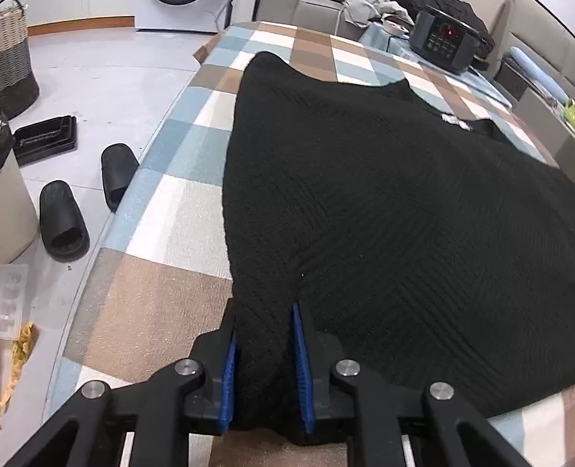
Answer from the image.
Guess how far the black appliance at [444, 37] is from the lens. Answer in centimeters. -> 96.8
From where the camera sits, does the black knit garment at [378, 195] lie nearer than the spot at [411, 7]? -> yes
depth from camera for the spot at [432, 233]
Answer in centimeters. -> 21.1
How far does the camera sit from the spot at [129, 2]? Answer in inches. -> 68.9
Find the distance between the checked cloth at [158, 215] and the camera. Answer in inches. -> 7.8
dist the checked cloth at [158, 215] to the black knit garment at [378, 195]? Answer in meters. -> 0.155
